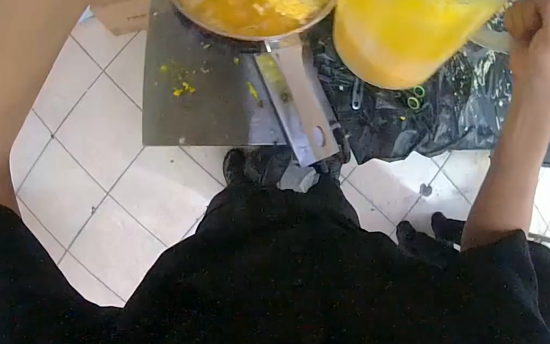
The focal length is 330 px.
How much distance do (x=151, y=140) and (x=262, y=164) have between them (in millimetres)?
662

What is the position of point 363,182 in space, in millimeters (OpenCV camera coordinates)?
(435, 54, 1607)

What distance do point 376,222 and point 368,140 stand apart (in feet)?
3.284

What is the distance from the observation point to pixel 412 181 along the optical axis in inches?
63.28

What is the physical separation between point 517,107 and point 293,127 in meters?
0.417

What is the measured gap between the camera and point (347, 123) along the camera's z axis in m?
0.689

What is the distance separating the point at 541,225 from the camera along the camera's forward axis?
1634 millimetres

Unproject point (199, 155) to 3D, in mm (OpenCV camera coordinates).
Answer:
(-335, -70, 1448)

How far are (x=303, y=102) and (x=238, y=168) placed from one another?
0.922 metres

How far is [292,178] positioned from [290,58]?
778 mm

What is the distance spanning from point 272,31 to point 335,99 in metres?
0.258

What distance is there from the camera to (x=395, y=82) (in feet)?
1.365

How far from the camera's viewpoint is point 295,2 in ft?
1.554

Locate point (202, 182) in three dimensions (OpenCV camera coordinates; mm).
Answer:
(-317, 47, 1446)

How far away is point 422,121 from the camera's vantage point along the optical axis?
2.376ft

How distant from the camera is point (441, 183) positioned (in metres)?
1.587

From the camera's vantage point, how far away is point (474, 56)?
2.410 ft

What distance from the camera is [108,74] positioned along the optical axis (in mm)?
1334
